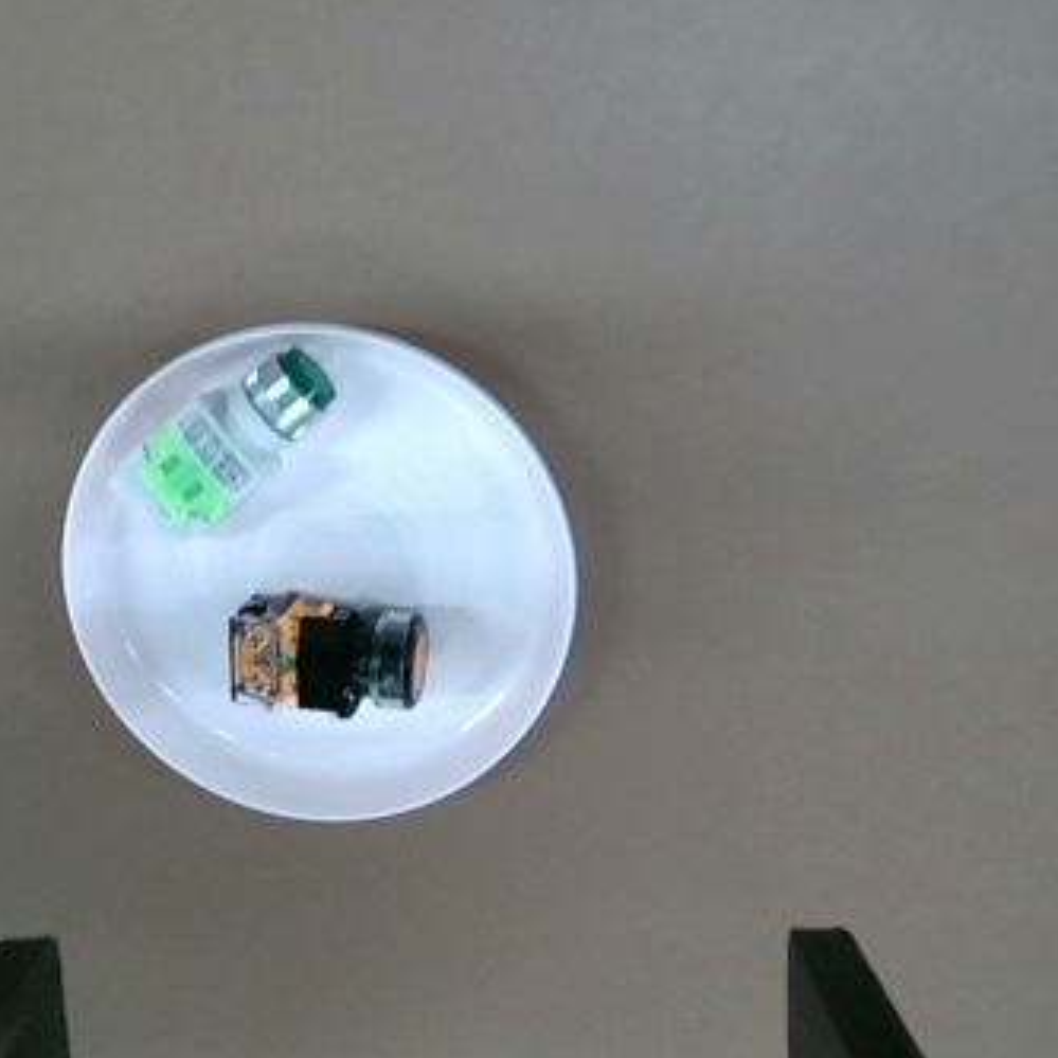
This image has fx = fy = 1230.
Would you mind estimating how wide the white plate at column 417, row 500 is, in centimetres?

Approximately 18.4 cm.

